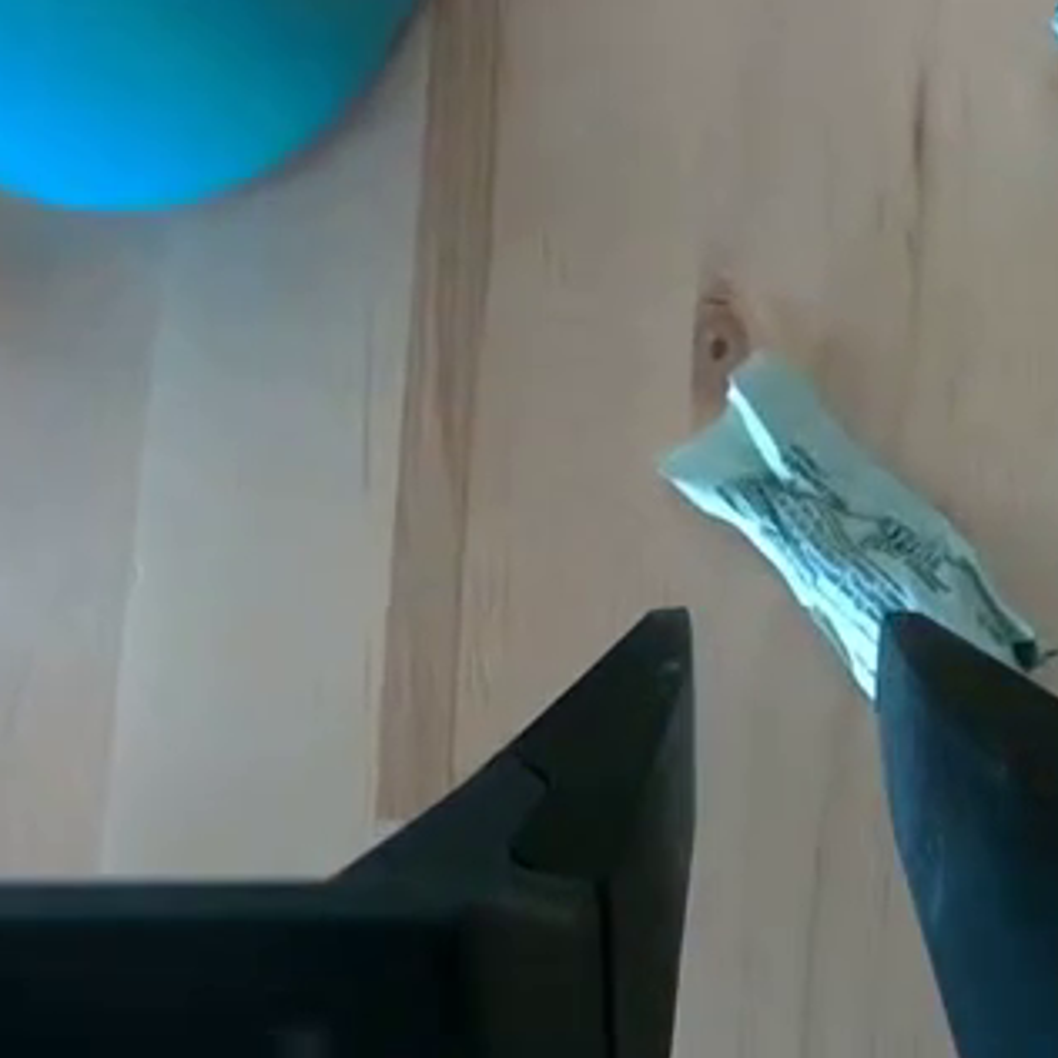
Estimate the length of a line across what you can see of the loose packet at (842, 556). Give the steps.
True span ≈ 2.1 cm
Opposite edges: (798, 597), (914, 491)
Span in the image = √((914 - 798)² + (597 - 491)²) = 157 px
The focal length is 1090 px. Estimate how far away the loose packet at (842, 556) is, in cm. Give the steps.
Depth = focal length · true span / span in the image = 1090 · 2.1 / 157 = 14.6 cm
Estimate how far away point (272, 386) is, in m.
0.166
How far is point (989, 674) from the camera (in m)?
0.090
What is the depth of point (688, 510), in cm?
14.9
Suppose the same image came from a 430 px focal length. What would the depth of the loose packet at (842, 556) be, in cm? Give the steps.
Depth = focal length · true span / span in the image = 430 · 2.1 / 157 = 5.8 cm
